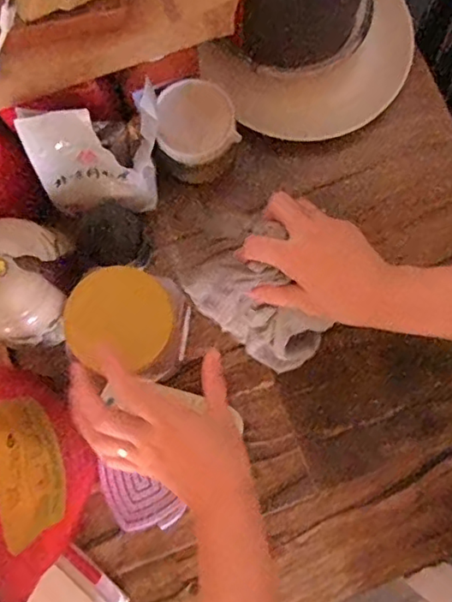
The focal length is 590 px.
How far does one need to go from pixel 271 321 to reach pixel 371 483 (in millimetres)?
215

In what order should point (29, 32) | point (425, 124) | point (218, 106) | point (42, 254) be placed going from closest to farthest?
1. point (29, 32)
2. point (42, 254)
3. point (218, 106)
4. point (425, 124)

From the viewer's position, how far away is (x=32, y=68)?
45.3 cm

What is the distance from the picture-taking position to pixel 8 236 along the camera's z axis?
520 millimetres

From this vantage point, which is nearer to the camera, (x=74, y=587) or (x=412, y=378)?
(x=74, y=587)

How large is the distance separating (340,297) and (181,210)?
25.0cm

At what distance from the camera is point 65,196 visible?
1.854 feet

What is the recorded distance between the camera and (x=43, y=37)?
1.430 feet

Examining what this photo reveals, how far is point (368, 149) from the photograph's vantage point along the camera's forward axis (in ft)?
2.161

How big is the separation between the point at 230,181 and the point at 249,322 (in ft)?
0.614

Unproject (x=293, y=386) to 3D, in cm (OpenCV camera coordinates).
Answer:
(7.2, 9.0, 62.3)

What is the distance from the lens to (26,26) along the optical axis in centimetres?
42.5

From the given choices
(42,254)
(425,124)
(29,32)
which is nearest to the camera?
(29,32)

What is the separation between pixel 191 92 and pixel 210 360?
0.900ft

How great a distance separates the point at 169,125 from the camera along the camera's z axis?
0.581 m

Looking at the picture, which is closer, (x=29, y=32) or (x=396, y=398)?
(x=29, y=32)

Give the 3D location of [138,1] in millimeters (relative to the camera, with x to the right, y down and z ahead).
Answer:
(-67, -230, 441)

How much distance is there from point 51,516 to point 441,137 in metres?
0.552

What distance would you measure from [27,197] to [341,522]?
0.461m

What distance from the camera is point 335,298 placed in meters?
0.478

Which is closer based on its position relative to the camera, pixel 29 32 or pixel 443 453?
pixel 29 32

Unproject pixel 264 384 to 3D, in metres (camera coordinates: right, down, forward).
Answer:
(0.042, 0.087, 0.620)

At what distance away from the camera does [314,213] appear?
50.4 cm
